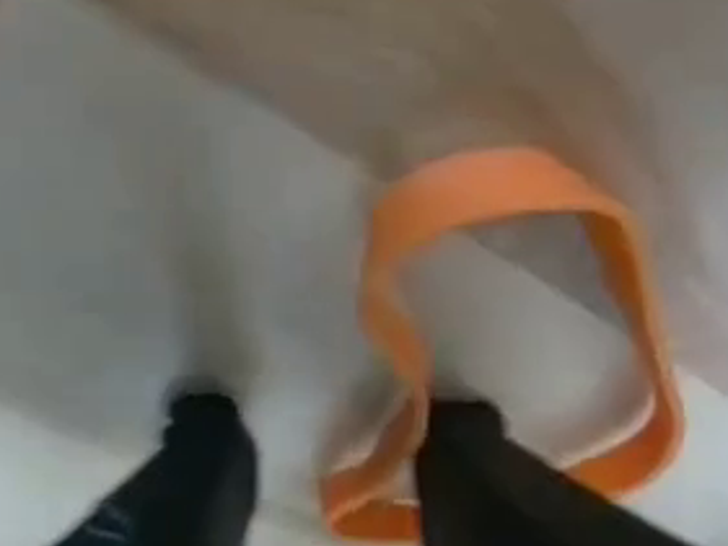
How far is pixel (148, 185) from where the picture was taken? 73mm
the camera and pixel (174, 182) less than 200mm apart? yep
I'm trying to figure out if pixel (636, 164) or pixel (646, 379) is closer to the camera. Which? pixel (636, 164)
Pixel (413, 459) — depth? 106mm
How far into the scene is pixel (211, 252), counting from the camera? 81mm
Please report the distance between the lens and pixel (234, 267). 83mm
What's the straight distance from pixel (646, 379) over to pixel (636, 164)? 35mm
What's the spatial distance between pixel (211, 252) and pixel (148, 185)? 11mm
